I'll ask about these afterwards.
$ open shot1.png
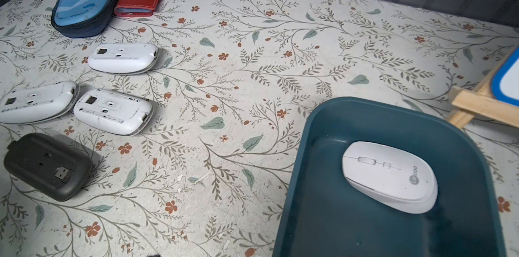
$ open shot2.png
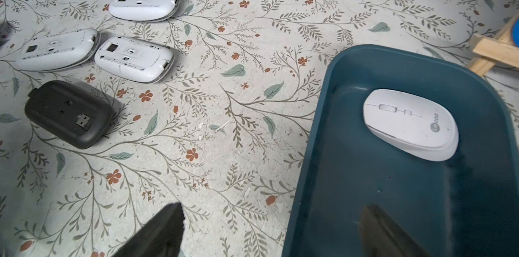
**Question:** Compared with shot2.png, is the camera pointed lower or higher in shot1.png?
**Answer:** higher

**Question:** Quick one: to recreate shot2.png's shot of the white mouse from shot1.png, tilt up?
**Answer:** no

